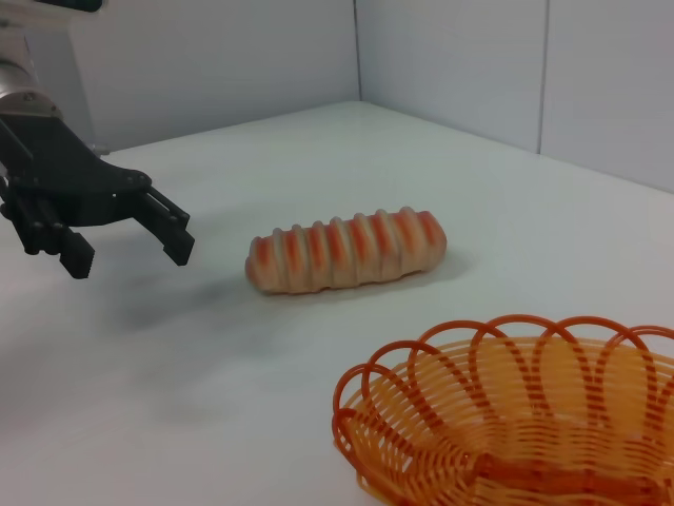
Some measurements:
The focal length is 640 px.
Of the pair the surface at (x=38, y=337) and the surface at (x=230, y=50), the one farther out is the surface at (x=230, y=50).
Of the surface at (x=187, y=100) and the surface at (x=24, y=288), the more remote from the camera is the surface at (x=187, y=100).
The distance from the surface at (x=230, y=50) to the surface at (x=655, y=153) is 62 cm.
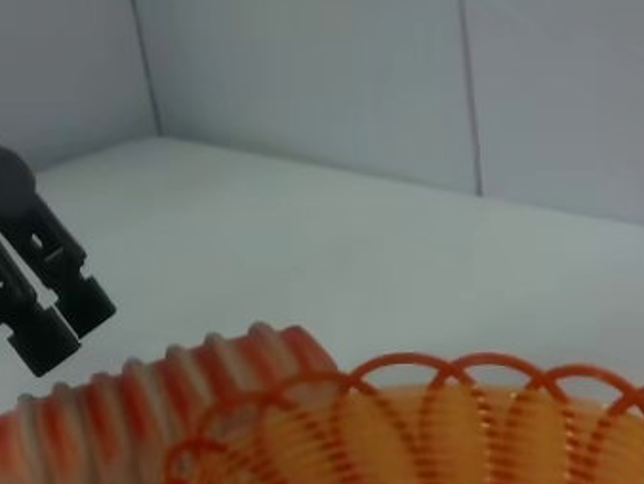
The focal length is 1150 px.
Of the pair the surface at (x=456, y=48) and the surface at (x=214, y=37), the one farther out is the surface at (x=214, y=37).
Of the surface at (x=23, y=20) and the surface at (x=185, y=363), the more remote from the camera is the surface at (x=23, y=20).
The distance from the surface at (x=214, y=37) to the surface at (x=536, y=277) is 41 cm.
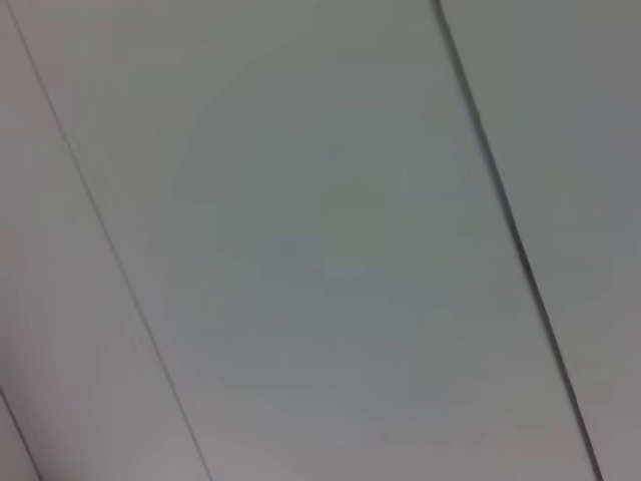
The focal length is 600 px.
Of the pair the surface at (x=202, y=157) and the surface at (x=580, y=277), the one farther out is the surface at (x=202, y=157).
Of the surface at (x=522, y=181) and the surface at (x=7, y=136), the more remote from the camera is the surface at (x=7, y=136).
The distance from the surface at (x=434, y=73) to the surface at (x=580, y=277) is 16 cm.
